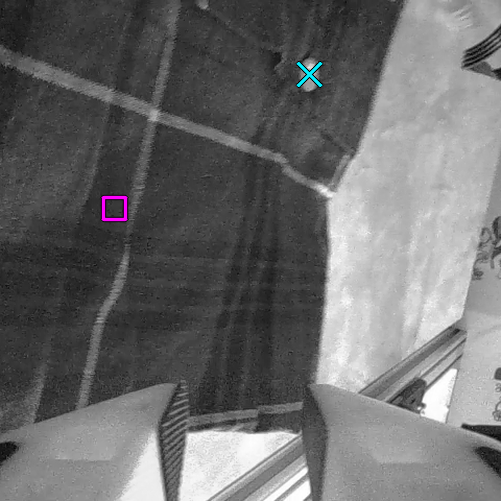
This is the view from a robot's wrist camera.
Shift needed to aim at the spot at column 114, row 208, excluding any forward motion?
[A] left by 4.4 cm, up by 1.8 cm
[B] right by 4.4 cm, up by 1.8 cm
[A]
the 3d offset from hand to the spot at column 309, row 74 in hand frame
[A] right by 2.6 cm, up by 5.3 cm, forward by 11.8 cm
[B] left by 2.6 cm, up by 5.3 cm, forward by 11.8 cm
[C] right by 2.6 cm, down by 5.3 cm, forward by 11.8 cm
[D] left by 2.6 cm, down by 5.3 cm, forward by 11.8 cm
[A]
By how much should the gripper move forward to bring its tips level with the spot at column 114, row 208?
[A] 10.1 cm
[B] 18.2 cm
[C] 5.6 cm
[C]
